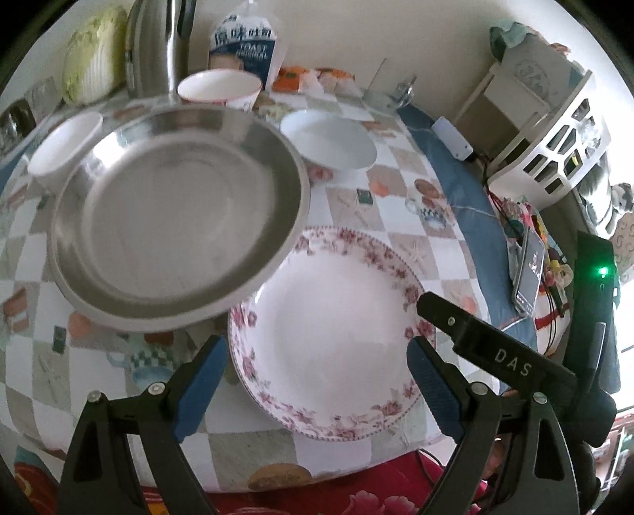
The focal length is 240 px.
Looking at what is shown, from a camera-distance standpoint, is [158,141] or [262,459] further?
[158,141]

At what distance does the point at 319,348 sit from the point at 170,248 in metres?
0.146

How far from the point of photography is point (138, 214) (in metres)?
0.167

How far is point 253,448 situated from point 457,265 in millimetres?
320

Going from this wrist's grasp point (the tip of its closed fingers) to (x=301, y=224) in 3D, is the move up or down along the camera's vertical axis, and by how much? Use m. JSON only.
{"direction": "up", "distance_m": 0.069}

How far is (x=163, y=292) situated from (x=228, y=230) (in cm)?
7.2

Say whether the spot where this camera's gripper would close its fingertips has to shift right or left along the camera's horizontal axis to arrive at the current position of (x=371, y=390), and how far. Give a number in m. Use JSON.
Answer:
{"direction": "right", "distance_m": 0.048}

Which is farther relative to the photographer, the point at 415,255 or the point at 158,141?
the point at 415,255

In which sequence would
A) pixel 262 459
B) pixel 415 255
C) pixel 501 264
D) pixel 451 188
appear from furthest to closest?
pixel 451 188 > pixel 501 264 > pixel 415 255 > pixel 262 459

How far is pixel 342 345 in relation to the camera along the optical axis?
201 millimetres

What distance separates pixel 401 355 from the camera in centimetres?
20.8

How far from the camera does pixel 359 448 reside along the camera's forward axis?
168mm

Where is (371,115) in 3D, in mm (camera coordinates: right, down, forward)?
(111, -314, 404)

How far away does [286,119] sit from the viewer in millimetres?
231

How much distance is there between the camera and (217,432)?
14.4cm

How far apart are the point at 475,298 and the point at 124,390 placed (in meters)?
0.406

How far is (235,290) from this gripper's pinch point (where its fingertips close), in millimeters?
54

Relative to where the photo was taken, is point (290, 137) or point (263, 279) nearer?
point (263, 279)

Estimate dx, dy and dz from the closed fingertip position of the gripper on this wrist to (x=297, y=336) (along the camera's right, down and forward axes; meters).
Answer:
(-0.015, 0.018, 0.063)

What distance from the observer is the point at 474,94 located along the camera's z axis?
0.438m

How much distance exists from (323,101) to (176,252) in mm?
390

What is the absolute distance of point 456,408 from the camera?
0.200ft

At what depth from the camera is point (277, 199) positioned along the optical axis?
203 mm

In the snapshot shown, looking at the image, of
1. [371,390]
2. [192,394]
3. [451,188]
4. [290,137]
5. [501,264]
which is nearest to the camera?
[192,394]

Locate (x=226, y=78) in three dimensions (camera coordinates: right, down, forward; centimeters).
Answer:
(-12.9, -28.1, 25.2)

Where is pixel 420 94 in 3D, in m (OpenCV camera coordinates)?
(0.283, -0.483, 0.483)

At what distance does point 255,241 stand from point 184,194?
0.083 metres
